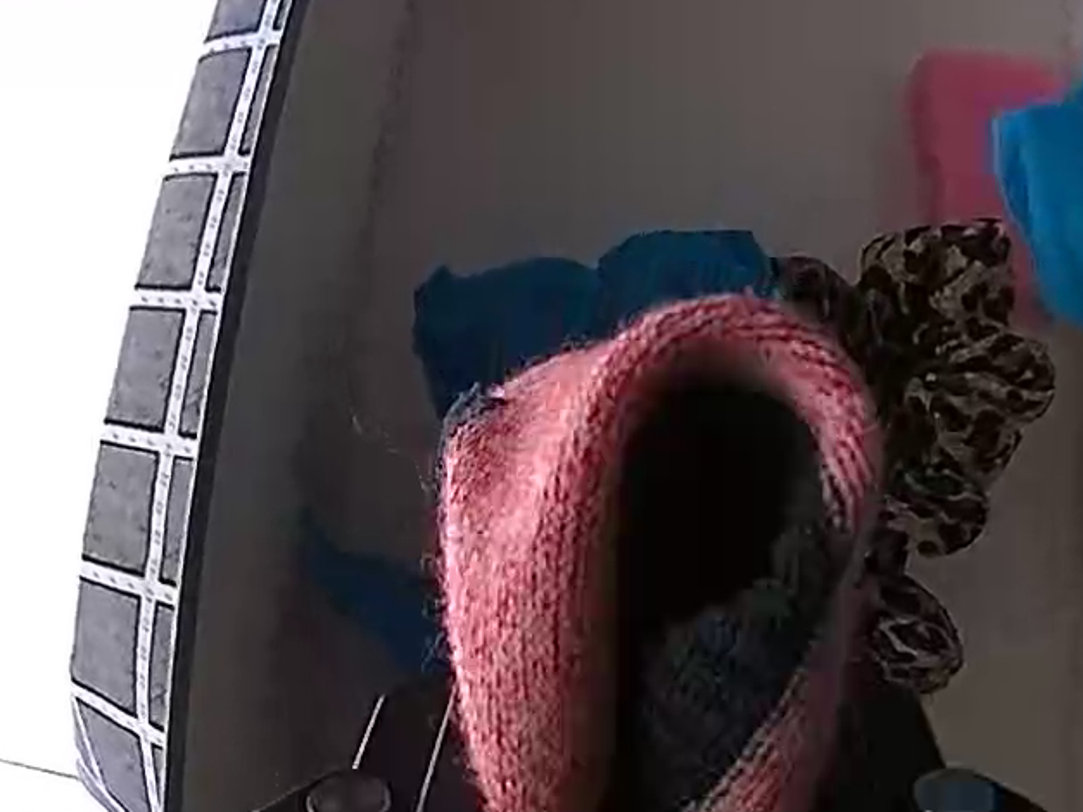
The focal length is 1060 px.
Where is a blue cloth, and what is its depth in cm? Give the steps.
Position in the image: (512, 317)
Endpoints: (416, 352), (736, 231)
Size in the image = sqrt((736 - 416)^2 + (352 - 231)^2) = 342 px
Physical size ≈ 7.4 cm
Depth = focal length * physical size / size in the image = 1060 * 7.4 / 342 = 22.9 cm
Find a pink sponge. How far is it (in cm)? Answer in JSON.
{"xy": [952, 99], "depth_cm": 27.5}
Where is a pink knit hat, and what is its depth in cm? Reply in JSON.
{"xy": [655, 512], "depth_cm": 8.5}
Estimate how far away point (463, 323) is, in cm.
22.4
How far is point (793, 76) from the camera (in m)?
0.284
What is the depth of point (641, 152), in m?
0.275
